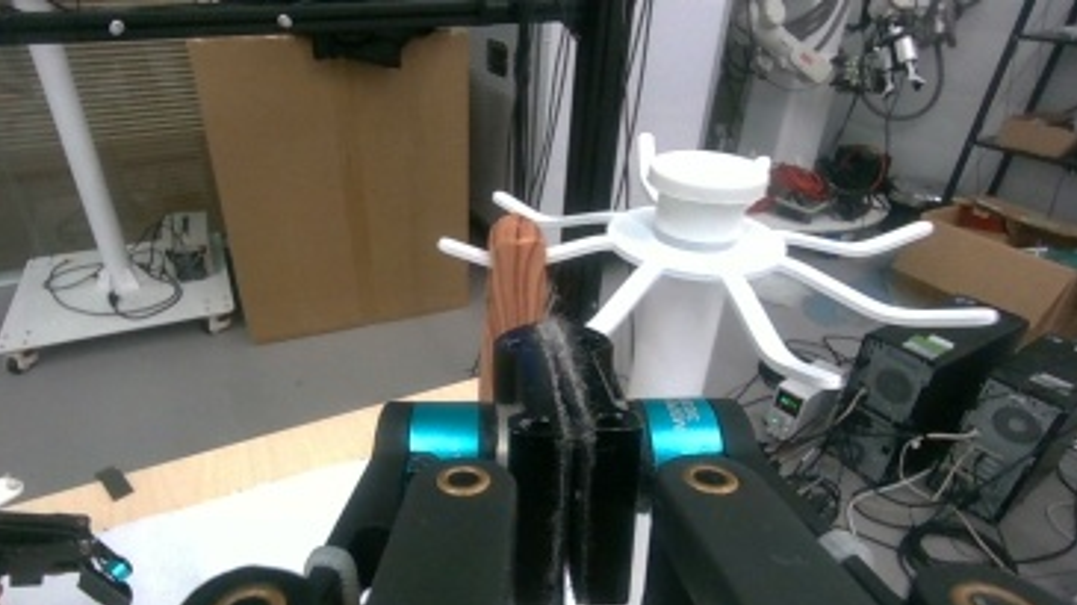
Operator: To pick up the cardboard box at (334, 134), how wide is it across in centimeters? Answer in JSON.
Robot: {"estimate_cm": 70}
